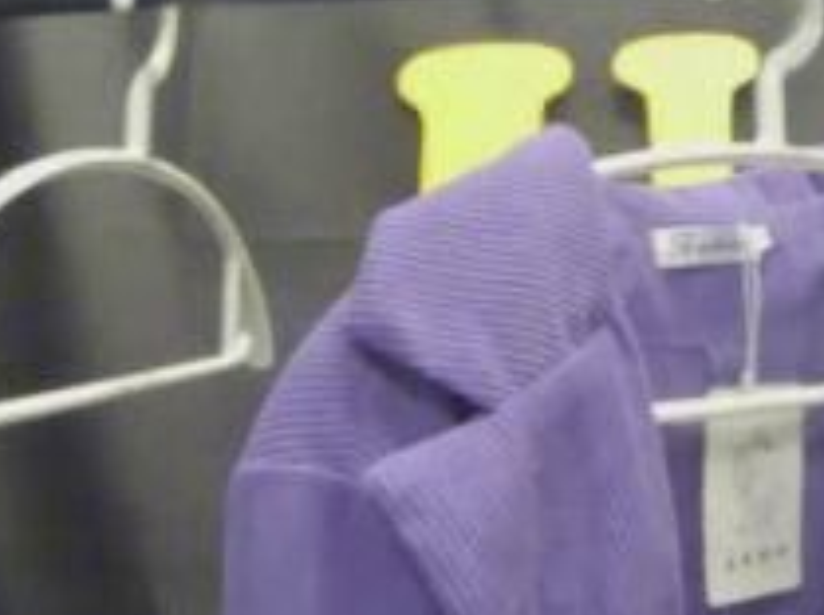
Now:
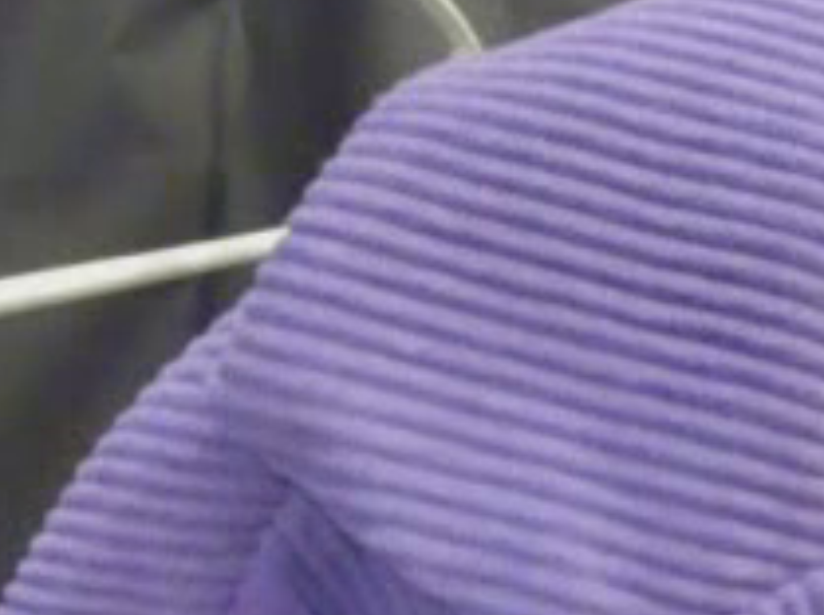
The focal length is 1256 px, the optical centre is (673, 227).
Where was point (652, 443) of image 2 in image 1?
[505, 325]
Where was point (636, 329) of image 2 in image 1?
[492, 289]
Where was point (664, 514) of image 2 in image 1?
[515, 349]
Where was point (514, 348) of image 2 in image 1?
[455, 300]
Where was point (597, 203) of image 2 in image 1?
[469, 250]
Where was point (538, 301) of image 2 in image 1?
[458, 284]
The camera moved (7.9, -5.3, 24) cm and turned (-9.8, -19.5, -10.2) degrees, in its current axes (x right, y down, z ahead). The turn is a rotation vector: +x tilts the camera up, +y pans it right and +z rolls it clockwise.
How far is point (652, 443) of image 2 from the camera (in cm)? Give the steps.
In image 1: (505, 325)
Lens distortion: too large to triangulate
Estimated depth ≈ 12.4 cm
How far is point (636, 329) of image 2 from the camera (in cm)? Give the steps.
In image 1: (492, 289)
Lens distortion: too large to triangulate
Estimated depth ≈ 12.5 cm
